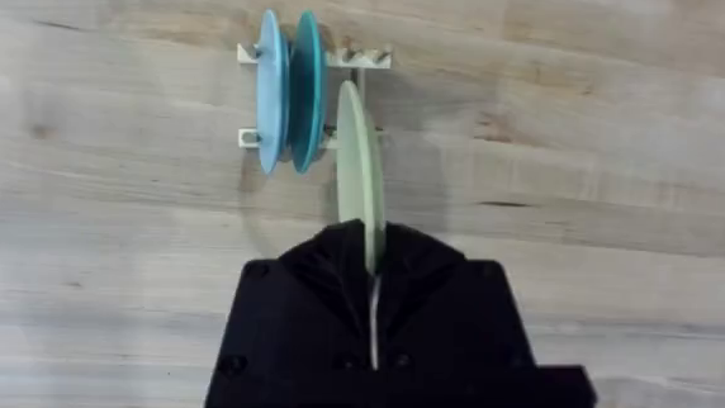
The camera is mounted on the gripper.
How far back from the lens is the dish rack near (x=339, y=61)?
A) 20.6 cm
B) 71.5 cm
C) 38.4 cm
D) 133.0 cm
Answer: C
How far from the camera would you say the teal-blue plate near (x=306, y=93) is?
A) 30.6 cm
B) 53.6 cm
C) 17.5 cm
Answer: A
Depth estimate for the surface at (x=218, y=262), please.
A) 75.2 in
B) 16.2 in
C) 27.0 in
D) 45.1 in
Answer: B
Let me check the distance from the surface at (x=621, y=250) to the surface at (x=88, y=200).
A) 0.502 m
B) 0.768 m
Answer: A
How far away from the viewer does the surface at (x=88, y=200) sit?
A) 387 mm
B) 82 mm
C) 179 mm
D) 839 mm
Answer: A
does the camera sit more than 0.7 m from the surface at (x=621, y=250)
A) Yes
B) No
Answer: B
